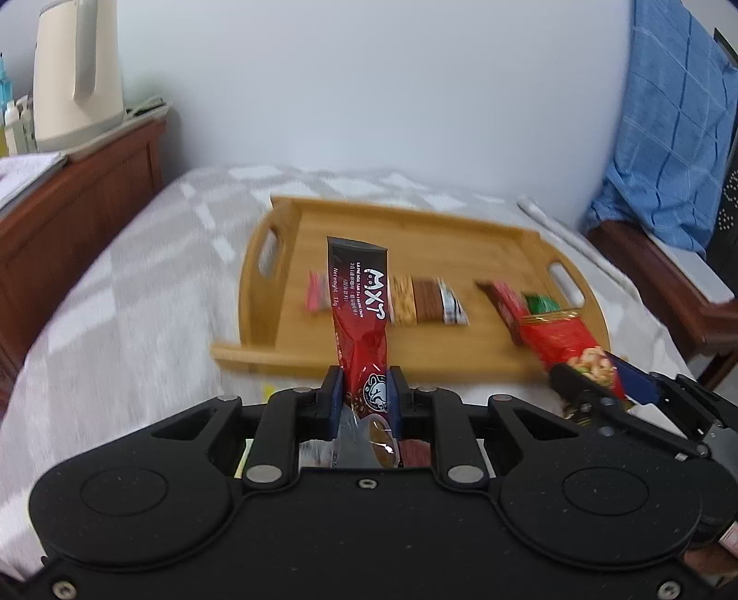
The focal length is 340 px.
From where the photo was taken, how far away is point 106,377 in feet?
0.73

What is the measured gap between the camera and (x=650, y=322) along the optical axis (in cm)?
38.7

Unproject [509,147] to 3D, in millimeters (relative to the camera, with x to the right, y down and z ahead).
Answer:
(299, -299, 628)

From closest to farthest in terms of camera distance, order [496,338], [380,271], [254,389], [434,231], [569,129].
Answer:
1. [380,271]
2. [254,389]
3. [496,338]
4. [434,231]
5. [569,129]

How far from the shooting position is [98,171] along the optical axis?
1.144 feet

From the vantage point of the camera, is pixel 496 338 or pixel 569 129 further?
pixel 569 129

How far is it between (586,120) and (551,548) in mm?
809

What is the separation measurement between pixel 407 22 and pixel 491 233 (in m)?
0.41

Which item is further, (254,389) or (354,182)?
(354,182)

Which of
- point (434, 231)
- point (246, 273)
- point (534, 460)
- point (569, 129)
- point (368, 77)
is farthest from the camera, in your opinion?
point (569, 129)

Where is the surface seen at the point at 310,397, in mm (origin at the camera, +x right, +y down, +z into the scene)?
(-18, 33, 103)

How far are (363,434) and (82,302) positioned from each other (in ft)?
1.13

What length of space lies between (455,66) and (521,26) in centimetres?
16.7

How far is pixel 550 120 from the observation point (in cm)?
57.9

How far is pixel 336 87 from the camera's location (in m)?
0.55

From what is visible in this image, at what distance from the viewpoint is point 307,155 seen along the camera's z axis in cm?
64.0

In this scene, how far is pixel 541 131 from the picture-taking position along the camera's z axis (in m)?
0.60

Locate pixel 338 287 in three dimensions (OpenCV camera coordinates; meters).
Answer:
(-0.015, -0.002, 0.180)

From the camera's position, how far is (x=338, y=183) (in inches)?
22.06

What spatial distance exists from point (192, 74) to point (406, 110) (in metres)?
0.43

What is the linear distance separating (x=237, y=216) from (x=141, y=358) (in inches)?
9.28

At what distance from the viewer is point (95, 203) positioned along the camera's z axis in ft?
1.20

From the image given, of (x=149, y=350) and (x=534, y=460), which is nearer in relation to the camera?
(x=534, y=460)
